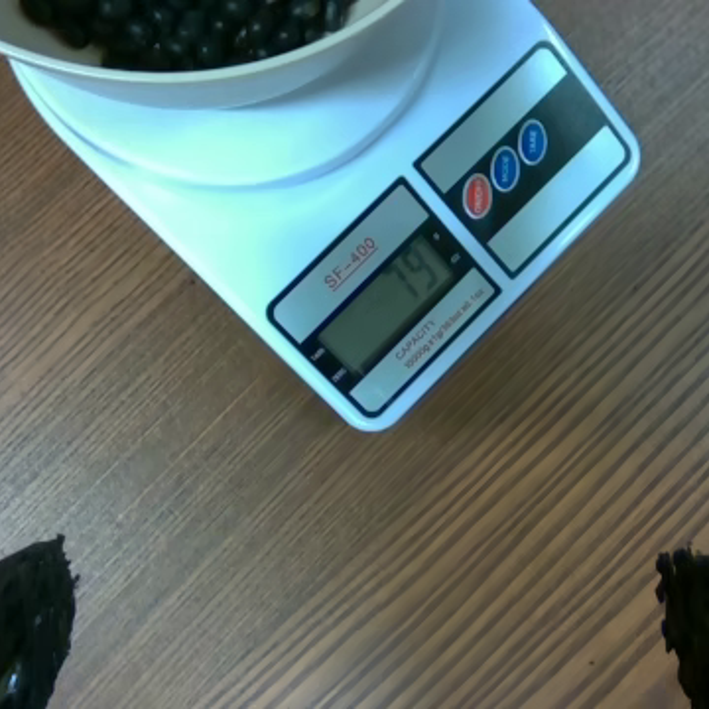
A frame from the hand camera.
**What is the separation between the fingertips and the display at (392, 302) (centimetres)?**
14.2 centimeters, roughly.

**wrist cam says up or down from the gripper's centerline for the scale at (371, 203)?**
Shift up, then it points at the scale at (371, 203).

**Does the bowl at (227, 85) lie left or right of the jaws?**
left

